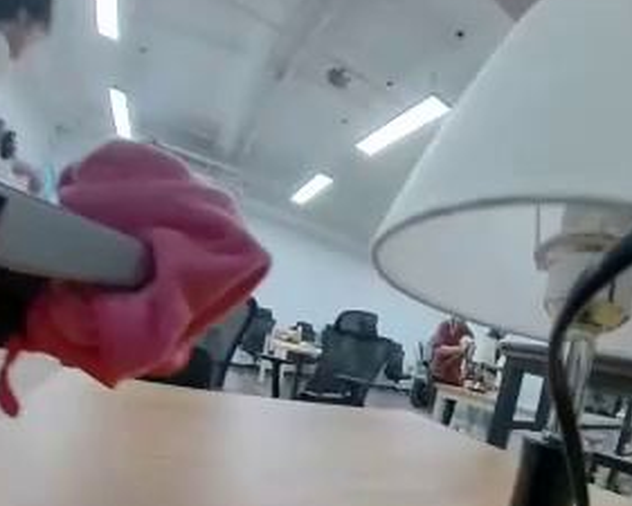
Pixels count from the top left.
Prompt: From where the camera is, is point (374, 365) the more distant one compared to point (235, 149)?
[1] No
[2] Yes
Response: 1

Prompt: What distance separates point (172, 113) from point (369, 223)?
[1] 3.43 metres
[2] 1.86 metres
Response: 1

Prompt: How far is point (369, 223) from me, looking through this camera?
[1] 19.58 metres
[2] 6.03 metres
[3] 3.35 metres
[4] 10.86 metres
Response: 2

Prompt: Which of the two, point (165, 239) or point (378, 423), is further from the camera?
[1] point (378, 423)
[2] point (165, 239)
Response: 1

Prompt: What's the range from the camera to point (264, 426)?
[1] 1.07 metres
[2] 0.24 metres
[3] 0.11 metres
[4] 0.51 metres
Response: 4

